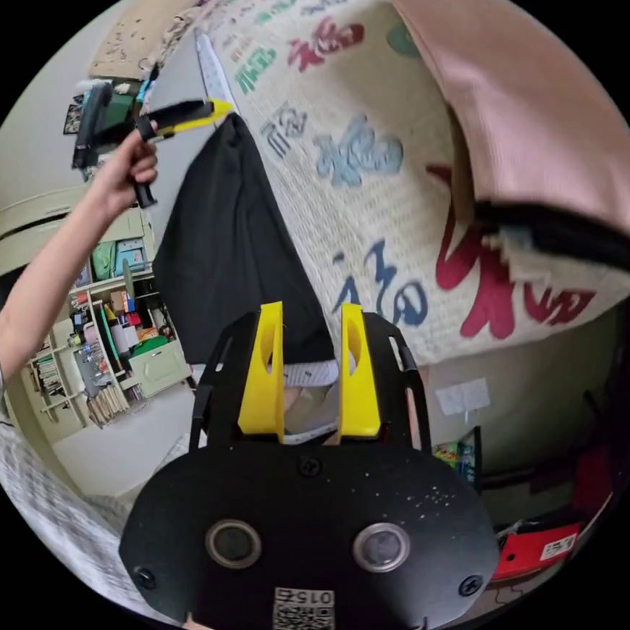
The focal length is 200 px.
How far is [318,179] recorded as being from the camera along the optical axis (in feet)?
0.60

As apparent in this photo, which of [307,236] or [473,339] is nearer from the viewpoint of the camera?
[473,339]

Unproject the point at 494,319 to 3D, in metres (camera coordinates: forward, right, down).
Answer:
(0.140, 0.160, 0.005)

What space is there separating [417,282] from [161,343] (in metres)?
2.36

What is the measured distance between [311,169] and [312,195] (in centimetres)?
2.9

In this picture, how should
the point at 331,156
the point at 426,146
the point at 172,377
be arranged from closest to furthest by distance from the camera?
the point at 426,146 < the point at 331,156 < the point at 172,377

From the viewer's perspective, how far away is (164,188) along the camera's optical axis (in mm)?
383

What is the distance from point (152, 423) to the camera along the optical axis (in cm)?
168.8

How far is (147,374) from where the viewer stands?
151.9cm

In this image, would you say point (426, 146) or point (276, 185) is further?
point (276, 185)

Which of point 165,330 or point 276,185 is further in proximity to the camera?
point 165,330

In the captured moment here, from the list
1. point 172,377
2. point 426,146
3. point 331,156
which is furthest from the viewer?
point 172,377

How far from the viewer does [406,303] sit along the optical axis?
184mm

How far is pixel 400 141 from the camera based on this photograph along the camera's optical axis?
132 mm

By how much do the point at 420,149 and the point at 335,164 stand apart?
0.08 meters

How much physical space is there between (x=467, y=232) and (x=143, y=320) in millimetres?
2637

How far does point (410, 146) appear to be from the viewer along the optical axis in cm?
13.0

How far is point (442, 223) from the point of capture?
0.461ft

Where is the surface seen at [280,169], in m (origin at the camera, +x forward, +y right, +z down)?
(0.204, -0.040, -0.171)

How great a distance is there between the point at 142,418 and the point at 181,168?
100.83 inches

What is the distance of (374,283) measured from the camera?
0.20 meters

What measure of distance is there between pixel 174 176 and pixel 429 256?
53.1 centimetres

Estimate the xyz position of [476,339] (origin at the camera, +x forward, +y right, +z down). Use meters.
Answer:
(0.158, 0.153, 0.024)
